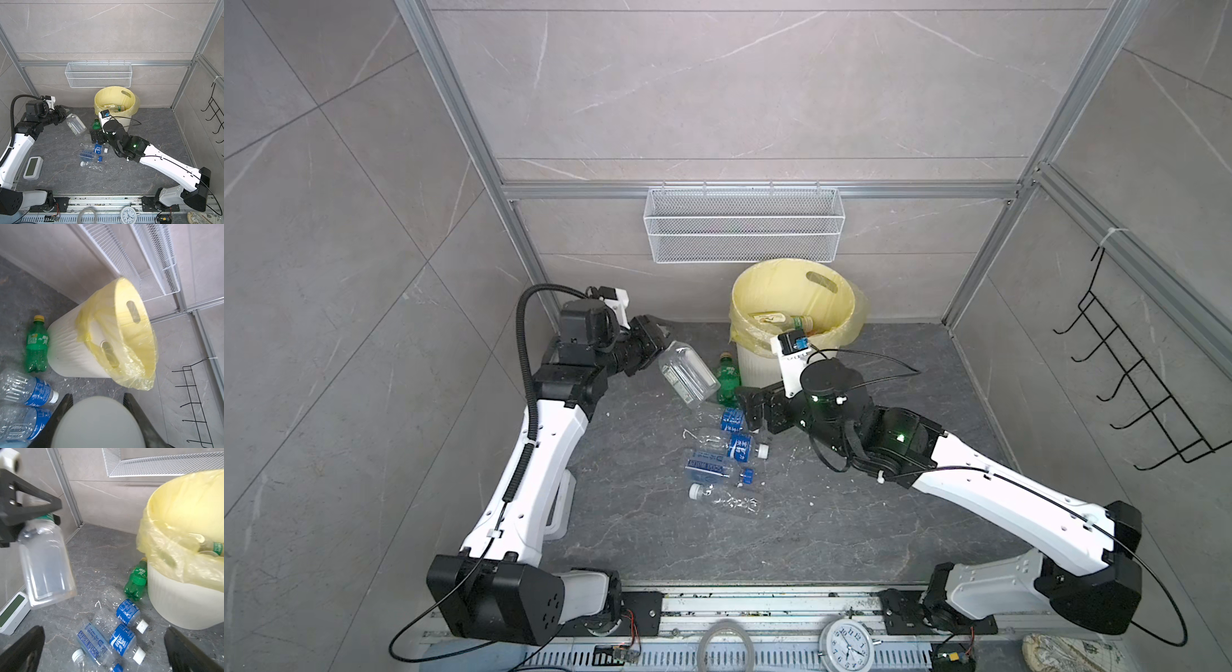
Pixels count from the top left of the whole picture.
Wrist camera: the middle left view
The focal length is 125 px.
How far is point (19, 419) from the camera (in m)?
0.279
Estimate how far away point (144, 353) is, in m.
0.432
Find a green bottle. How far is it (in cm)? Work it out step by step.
Position in the image: (36, 344)
Opposite edges: (35, 372), (38, 315)
Size in pixels = sqrt((38 - 35)^2 + (372 - 315)^2) = 57 px
Real size ≈ 16.1 cm
Depth = focal length * real size / size in pixels = 125 * 16.1 / 57 = 35.3 cm
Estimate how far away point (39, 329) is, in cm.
37.5
